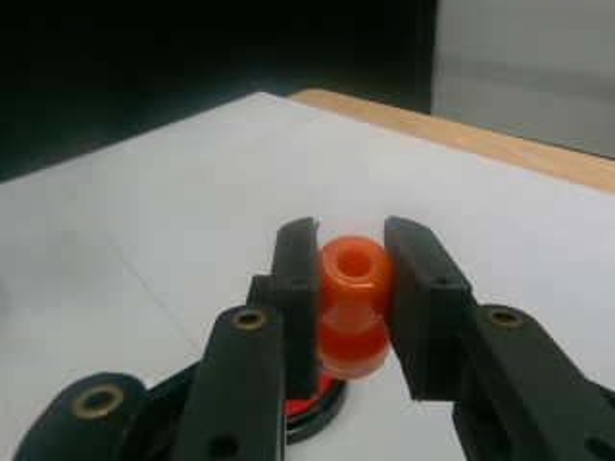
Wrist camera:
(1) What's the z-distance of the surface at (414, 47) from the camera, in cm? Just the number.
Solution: 118.5
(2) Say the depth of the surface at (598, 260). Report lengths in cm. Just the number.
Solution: 25.9
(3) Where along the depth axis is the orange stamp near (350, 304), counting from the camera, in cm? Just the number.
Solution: 9.2
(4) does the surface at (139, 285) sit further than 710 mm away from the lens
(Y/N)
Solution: N
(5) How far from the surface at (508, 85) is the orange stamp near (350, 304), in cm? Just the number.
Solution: 167.5
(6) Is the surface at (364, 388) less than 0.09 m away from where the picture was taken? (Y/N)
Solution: N
